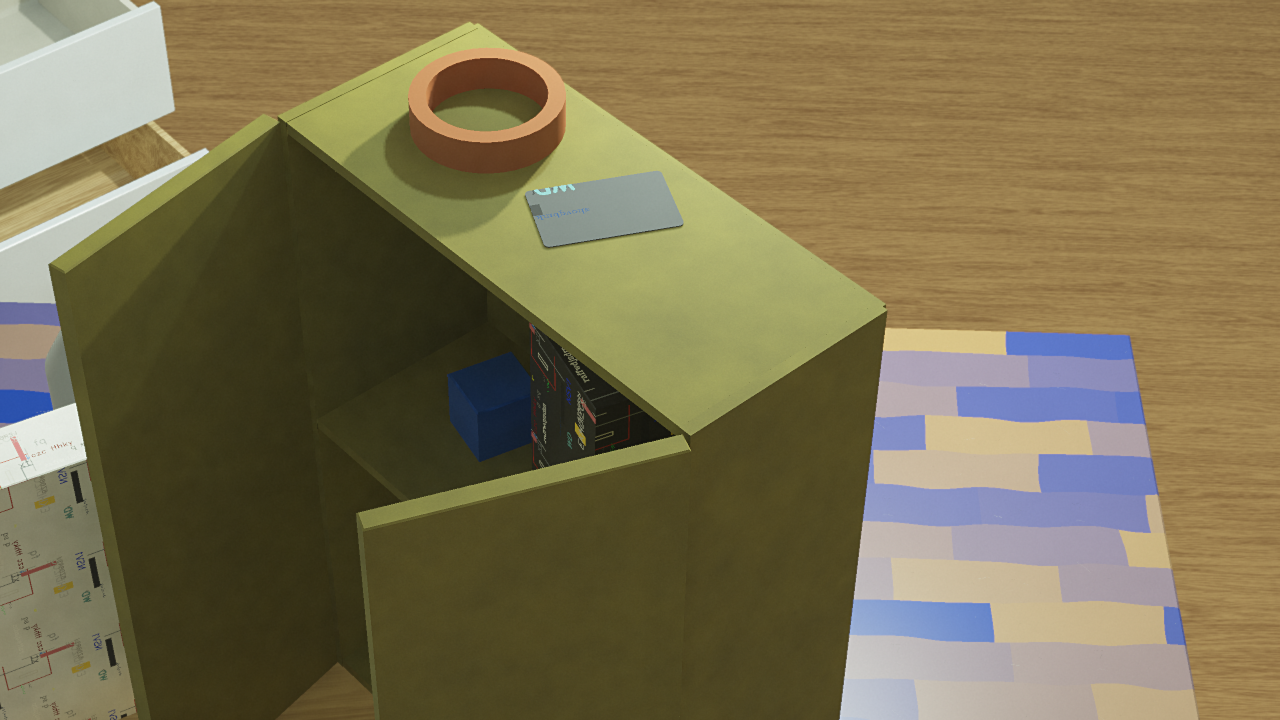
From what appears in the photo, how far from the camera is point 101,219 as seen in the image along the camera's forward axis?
2598mm

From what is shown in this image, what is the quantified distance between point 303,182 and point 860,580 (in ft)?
2.073

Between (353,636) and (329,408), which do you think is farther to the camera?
(353,636)

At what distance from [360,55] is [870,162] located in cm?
84.2

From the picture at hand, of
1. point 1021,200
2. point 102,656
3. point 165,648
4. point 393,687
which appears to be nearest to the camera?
point 393,687

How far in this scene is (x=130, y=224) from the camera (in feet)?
4.689

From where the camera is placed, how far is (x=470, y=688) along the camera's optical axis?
53.85 inches

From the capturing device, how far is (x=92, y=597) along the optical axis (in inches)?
67.96

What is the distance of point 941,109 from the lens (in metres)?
3.778

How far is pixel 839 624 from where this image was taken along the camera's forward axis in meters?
1.560

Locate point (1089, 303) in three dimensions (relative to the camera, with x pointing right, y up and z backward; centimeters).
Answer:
(64.4, 8.1, -344.7)

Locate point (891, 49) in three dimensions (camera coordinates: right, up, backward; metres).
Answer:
(0.407, 0.503, -3.893)

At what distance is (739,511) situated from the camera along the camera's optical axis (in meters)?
1.388

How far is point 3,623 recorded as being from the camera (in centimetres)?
169.8

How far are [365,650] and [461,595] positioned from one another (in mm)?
573

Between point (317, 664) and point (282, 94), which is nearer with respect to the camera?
point (317, 664)

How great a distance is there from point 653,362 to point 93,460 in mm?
390
